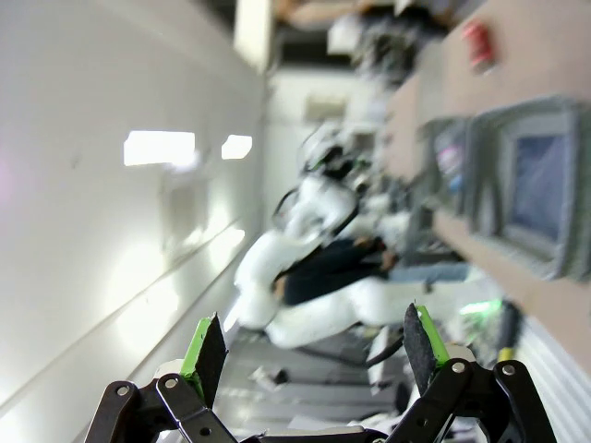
Estimate how far from the lens the surface at (521,372) is. Give it in meters.
Answer: 0.08 meters
The surface at (31,117) is how far from the camera, in meters?
Answer: 1.33 meters
Depth difference? the surface at (149,206) vs. the surface at (63,209). Give it in meters.
Answer: 0.86 meters
